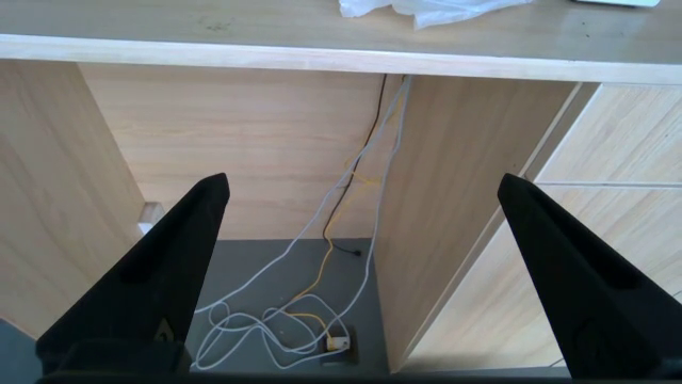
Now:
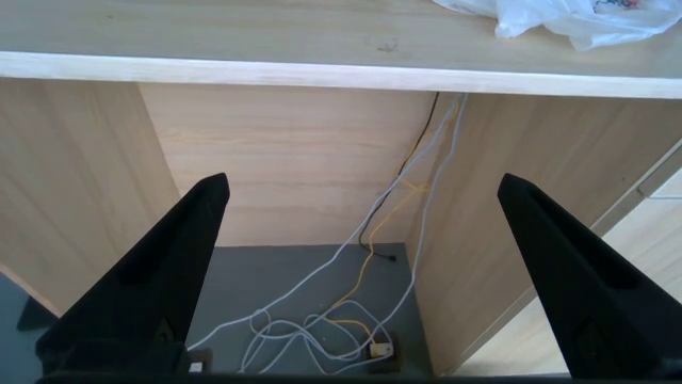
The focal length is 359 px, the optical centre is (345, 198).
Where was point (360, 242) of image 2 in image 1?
[324, 237]
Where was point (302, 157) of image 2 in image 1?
[255, 149]
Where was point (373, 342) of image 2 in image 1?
[329, 336]
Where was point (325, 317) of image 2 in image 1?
[284, 310]
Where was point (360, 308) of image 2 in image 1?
[320, 302]
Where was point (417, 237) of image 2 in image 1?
[379, 232]
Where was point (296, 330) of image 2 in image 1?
[254, 322]
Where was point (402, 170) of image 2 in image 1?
[358, 163]
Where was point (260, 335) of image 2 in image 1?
[218, 327]
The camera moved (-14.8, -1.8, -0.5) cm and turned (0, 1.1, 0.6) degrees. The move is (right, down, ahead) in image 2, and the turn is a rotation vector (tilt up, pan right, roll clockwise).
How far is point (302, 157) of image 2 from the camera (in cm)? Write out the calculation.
Same point in image 1: (255, 149)
Lens distortion: small
With the camera's turn undone = (255, 149) rotated by (0, -1.1, -0.6) degrees = (247, 150)
Parallax in x = 247 − 302 = -55 px
Pixels from centre = 247 − 345 = -98 px
Depth = (focal length × move right − pixels from centre × move ahead) / parallax = (359 × (-14.8) − (-98) × (-0.5)) / (-55) = (-5313.2 − 49) / (-55) = -5362.2 / (-55) = 97.5 cm
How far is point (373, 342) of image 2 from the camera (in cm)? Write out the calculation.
Same point in image 1: (329, 336)
Lens distortion: small
With the camera's turn undone = (329, 336) rotated by (0, -1.1, -0.6) degrees = (324, 336)
Parallax in x = 324 − 373 = -49 px
Pixels from centre = 324 − 345 = -21 px
Depth = (focal length × move right − pixels from centre × move ahead) / parallax = (359 × (-14.8) − (-21) × (-0.5)) / (-49) = (-5313.2 − 10.5) / (-49) = -5323.7 / (-49) = 108.6 cm
